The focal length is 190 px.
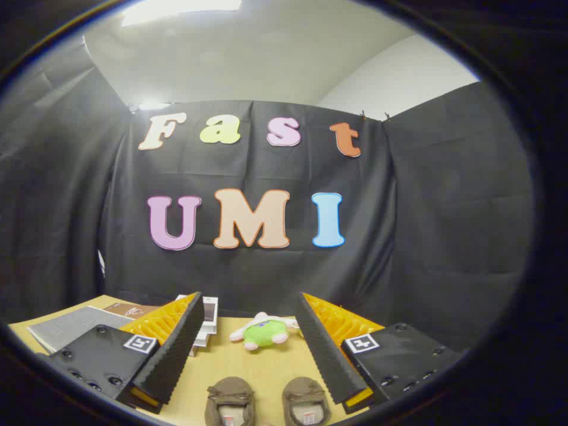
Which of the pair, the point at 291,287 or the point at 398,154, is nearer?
the point at 291,287

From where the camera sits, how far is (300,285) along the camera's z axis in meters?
0.898

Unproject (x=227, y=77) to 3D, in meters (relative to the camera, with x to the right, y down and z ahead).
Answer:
(-0.568, -1.817, 1.646)

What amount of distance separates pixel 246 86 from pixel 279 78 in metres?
0.422

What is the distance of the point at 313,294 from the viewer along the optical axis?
88.1 centimetres

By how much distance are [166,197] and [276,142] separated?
69.9 cm

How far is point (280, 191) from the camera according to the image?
98.0 cm

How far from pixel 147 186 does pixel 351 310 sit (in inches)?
54.44

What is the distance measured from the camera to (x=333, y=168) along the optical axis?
3.489ft

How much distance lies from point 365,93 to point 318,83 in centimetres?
78.1

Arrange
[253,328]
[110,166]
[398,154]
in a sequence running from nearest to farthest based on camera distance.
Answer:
[253,328], [110,166], [398,154]

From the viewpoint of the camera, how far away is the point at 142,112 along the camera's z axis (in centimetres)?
93.6

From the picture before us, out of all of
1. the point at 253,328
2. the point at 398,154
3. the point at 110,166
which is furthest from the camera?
the point at 398,154

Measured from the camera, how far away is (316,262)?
0.929 meters

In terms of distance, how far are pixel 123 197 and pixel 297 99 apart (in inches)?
97.08

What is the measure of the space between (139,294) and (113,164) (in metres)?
0.917

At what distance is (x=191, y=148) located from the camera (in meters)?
0.961

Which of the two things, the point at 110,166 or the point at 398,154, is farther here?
the point at 398,154

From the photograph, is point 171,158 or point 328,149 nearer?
point 171,158

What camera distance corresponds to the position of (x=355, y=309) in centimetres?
89.4

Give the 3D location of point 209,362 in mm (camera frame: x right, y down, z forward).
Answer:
(-187, 477, 349)

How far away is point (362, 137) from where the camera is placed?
1146 millimetres

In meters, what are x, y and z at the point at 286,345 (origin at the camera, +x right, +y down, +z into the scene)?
(0.025, 0.484, 0.486)
